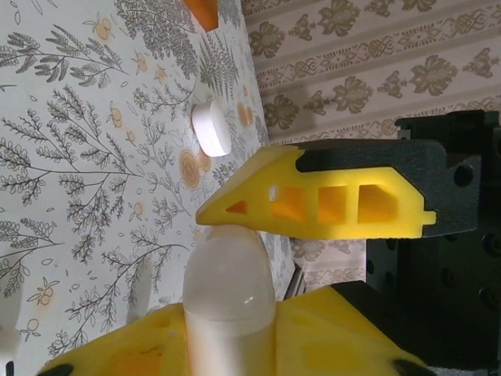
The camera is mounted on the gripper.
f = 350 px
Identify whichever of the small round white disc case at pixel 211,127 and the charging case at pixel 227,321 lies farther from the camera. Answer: The small round white disc case.
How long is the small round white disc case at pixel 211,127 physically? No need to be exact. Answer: 2 inches.
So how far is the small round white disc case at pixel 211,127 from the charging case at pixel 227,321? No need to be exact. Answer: 12 inches.
